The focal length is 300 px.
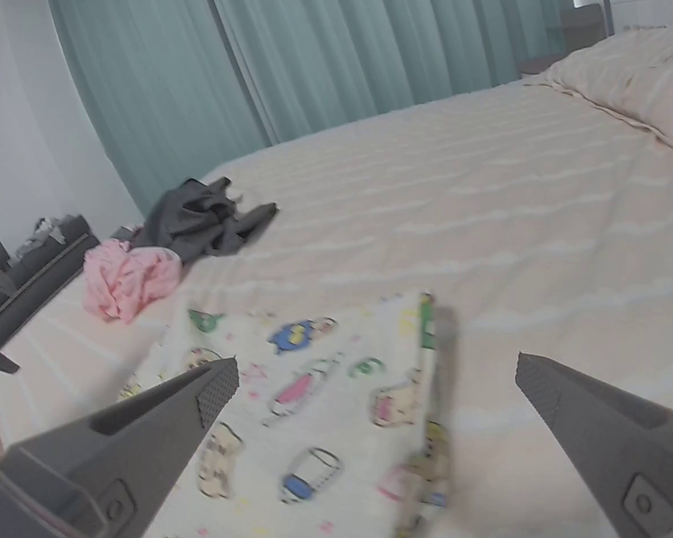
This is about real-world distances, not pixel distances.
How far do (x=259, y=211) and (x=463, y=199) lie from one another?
0.368 m

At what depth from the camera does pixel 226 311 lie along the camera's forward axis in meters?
0.373

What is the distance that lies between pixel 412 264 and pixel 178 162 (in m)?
2.120

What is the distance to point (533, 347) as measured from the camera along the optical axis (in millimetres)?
185

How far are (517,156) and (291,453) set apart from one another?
483 millimetres

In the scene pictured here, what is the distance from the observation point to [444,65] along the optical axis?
44.57 inches

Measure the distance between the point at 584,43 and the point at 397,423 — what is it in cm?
158.6

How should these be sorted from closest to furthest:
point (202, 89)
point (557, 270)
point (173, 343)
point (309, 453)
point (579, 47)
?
point (309, 453), point (557, 270), point (173, 343), point (579, 47), point (202, 89)

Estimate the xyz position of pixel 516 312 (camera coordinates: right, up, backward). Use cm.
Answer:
(14.1, -3.9, -21.2)

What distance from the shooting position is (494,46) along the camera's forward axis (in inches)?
40.60

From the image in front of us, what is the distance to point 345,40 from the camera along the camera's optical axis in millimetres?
1169

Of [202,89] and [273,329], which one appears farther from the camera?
[202,89]

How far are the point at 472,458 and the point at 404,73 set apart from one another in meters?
1.507

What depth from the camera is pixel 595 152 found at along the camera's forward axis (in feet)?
1.032

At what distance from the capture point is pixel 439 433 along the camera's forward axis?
0.551 ft

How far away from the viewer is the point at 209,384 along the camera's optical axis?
85 millimetres

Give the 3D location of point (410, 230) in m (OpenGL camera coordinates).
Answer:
(0.092, 0.047, -0.361)

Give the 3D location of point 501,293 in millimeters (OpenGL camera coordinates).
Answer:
(140, -24, -233)

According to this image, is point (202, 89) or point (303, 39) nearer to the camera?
point (303, 39)

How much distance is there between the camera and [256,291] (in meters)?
0.386

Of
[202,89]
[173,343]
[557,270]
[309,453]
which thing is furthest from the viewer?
[202,89]

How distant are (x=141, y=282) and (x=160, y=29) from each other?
5.957 feet
